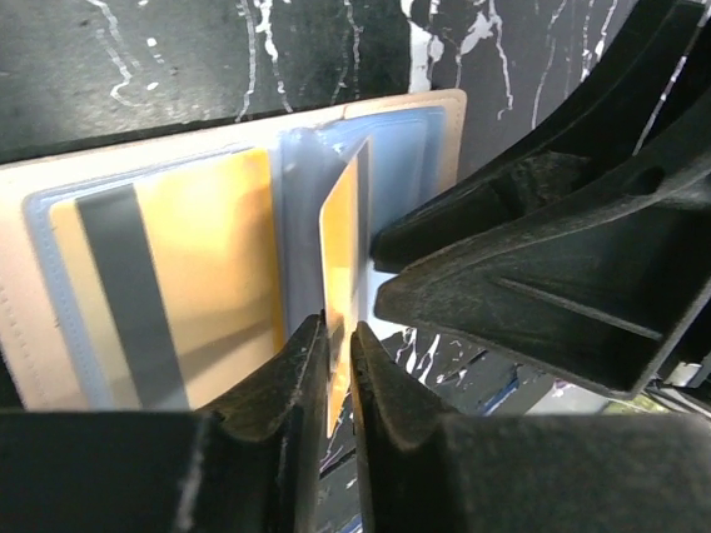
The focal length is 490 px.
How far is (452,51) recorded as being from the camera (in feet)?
0.575

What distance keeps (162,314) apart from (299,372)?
0.054 metres

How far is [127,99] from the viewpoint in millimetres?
106

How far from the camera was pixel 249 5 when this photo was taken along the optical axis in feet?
0.383

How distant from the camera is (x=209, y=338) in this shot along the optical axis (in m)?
0.149

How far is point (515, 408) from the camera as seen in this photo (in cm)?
41.9

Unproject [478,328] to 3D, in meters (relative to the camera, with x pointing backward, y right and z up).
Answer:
(-0.153, 0.038, -0.019)

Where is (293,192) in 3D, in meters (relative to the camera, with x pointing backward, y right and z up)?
(-0.148, -0.019, 0.023)

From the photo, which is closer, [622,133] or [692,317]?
[692,317]

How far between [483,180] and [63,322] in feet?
0.422

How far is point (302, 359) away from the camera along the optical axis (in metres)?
0.106

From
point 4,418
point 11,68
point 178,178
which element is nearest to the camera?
point 4,418

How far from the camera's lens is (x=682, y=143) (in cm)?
11.5

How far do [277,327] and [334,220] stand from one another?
0.051 meters

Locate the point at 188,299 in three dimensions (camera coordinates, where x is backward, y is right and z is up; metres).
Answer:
(-0.137, -0.047, -0.009)

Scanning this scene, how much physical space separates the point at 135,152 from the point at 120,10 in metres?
0.029

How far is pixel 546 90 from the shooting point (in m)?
0.233

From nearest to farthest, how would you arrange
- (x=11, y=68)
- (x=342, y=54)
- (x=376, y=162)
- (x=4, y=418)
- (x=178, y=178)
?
(x=4, y=418) → (x=11, y=68) → (x=178, y=178) → (x=342, y=54) → (x=376, y=162)

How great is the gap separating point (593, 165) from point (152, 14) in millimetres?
133

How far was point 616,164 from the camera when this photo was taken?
0.158m

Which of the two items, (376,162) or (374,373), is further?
(376,162)

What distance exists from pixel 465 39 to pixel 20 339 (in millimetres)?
167

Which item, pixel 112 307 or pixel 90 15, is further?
pixel 112 307
